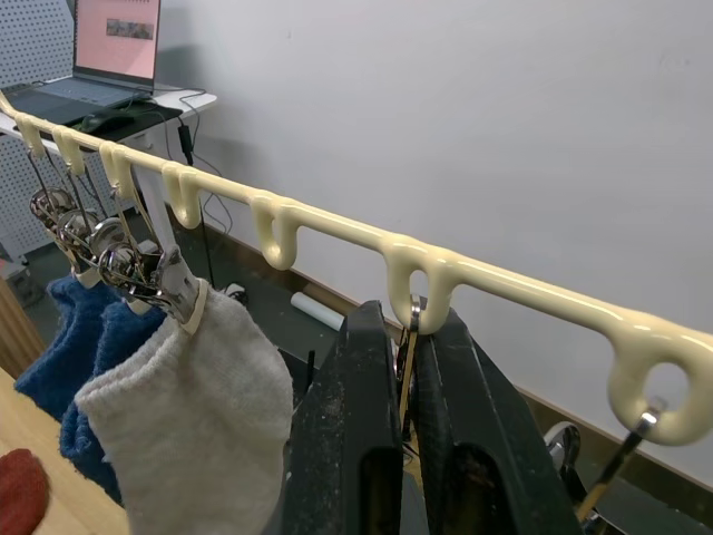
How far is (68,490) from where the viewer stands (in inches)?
11.70

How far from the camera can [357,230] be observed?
0.09 m

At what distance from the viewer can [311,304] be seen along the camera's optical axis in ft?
4.12

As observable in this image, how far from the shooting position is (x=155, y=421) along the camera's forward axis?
160mm

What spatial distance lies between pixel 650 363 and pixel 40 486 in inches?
14.55

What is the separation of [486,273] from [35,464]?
1.200ft

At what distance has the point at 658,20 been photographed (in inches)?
22.95

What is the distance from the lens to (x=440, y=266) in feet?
0.25

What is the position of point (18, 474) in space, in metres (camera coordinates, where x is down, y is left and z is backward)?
(0.146, 0.236, -0.295)

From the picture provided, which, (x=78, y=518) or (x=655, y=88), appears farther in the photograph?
(x=655, y=88)

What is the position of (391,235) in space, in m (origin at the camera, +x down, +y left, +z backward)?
(-0.005, -0.006, -0.083)

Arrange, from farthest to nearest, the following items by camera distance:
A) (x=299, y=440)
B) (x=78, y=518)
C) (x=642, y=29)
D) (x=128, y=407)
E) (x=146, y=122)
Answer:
(x=146, y=122)
(x=642, y=29)
(x=78, y=518)
(x=128, y=407)
(x=299, y=440)

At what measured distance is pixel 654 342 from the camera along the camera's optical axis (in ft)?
0.22

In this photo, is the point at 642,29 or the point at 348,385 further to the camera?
the point at 642,29

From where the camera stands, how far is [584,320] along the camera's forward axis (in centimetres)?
7.0

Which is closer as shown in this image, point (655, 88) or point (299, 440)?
point (299, 440)

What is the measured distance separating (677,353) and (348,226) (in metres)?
0.06

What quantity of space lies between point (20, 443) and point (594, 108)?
810 mm

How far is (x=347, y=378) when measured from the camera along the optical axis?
2.69 inches

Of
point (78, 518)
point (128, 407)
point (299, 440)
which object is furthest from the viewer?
point (78, 518)

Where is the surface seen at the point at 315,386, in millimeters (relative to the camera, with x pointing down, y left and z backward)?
(20, 7, -69)

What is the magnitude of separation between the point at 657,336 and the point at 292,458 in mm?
58
